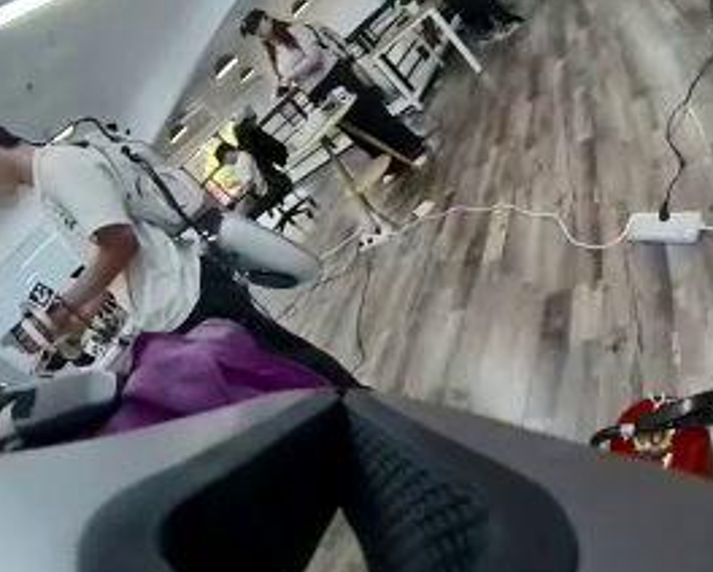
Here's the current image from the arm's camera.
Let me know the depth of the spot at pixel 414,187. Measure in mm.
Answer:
The spot at pixel 414,187 sits about 2577 millimetres away.
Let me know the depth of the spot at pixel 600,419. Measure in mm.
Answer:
The spot at pixel 600,419 sits about 894 millimetres away.
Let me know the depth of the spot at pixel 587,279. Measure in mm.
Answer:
The spot at pixel 587,279 sits about 1161 millimetres away.
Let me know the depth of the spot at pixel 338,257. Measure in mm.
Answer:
The spot at pixel 338,257 sits about 2737 millimetres away.
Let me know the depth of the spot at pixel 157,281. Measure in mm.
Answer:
The spot at pixel 157,281 sits about 1021 millimetres away.
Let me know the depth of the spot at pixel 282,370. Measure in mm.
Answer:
The spot at pixel 282,370 sits about 232 millimetres away.
